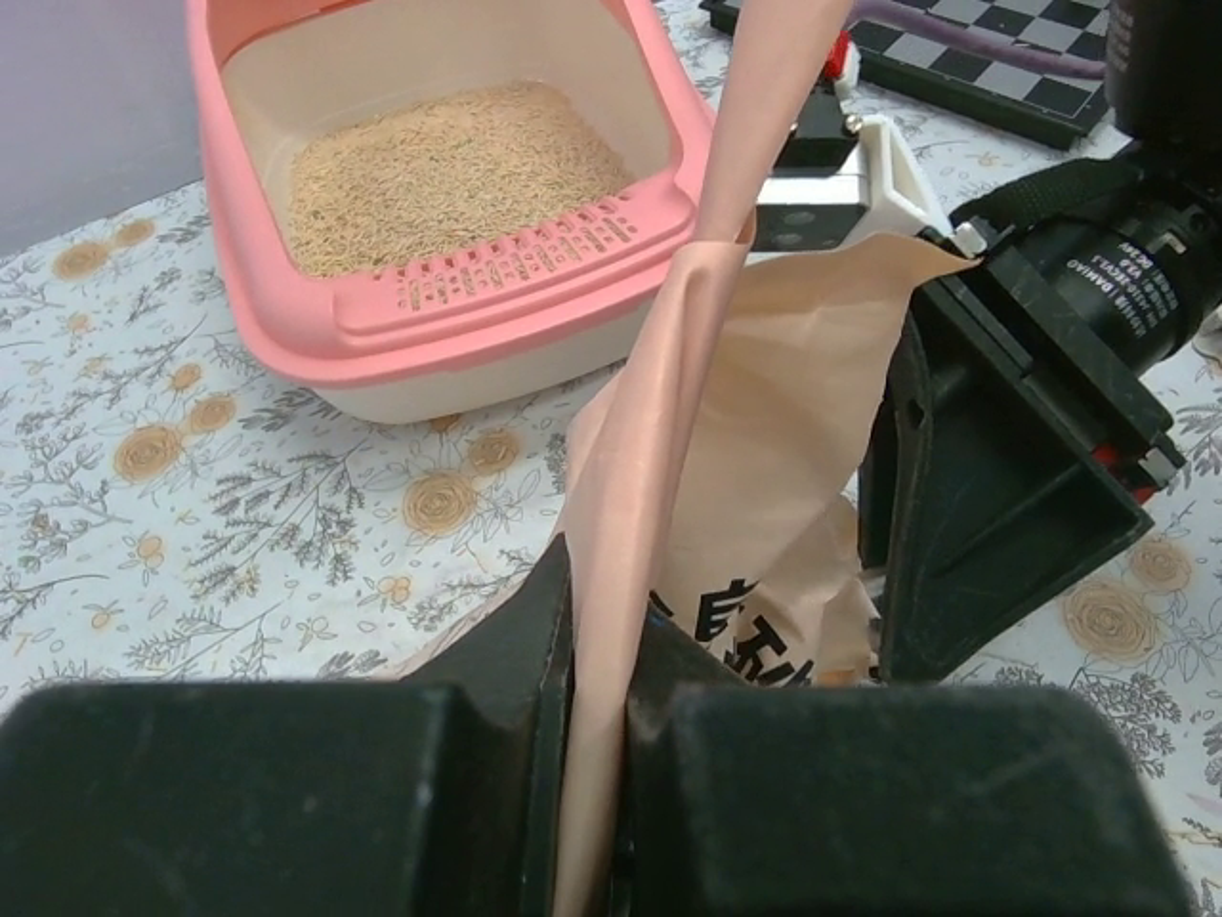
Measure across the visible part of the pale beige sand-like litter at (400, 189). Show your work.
Actual size ~ 22.8 cm
Opposite edges: (291, 224), (591, 128)
Size in the image = sqrt((591 - 291)**2 + (224 - 128)**2) = 315 px
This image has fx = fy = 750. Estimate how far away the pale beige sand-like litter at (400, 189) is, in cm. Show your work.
Distance from the camera = focal length * actual size / size in the image = 750 * 22.8 / 315 = 54.3 cm
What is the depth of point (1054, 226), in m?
0.218
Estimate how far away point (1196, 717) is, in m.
0.313
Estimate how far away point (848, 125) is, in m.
0.222
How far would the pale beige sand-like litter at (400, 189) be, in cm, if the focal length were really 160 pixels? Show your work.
Distance from the camera = focal length * actual size / size in the image = 160 * 22.8 / 315 = 11.6 cm
